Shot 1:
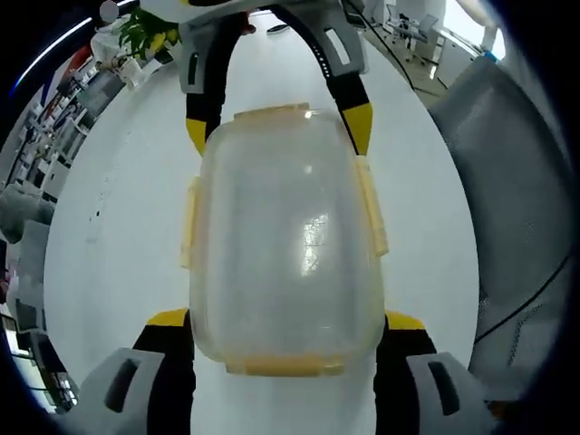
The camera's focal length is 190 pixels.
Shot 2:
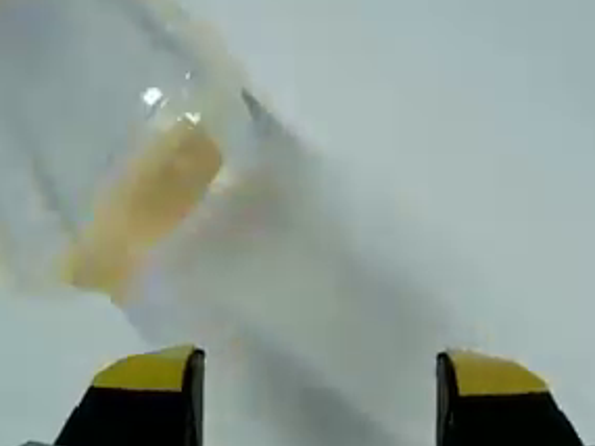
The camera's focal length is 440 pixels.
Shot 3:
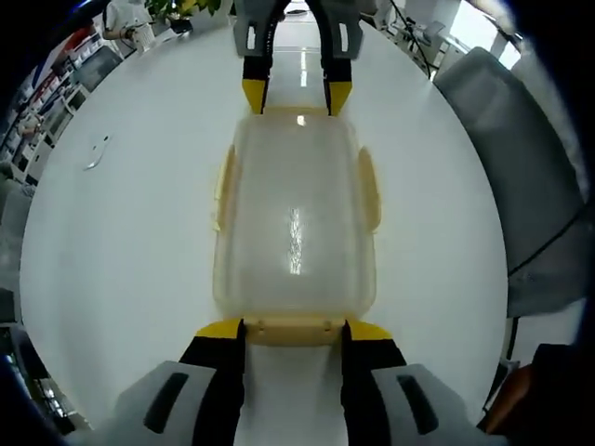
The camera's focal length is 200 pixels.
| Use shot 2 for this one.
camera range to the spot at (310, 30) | 205mm |
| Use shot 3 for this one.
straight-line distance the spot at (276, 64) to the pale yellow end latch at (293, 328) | 334mm |
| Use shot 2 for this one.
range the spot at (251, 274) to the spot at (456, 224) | 90mm |
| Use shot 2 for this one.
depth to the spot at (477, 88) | 187mm |
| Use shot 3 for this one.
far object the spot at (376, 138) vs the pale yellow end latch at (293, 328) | the spot at (376, 138) |
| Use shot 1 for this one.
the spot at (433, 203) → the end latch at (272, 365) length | 215mm |
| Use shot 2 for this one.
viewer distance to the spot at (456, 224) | 180mm |
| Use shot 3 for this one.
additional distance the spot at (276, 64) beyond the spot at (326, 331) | 120mm |
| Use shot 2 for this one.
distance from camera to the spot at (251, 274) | 191mm |
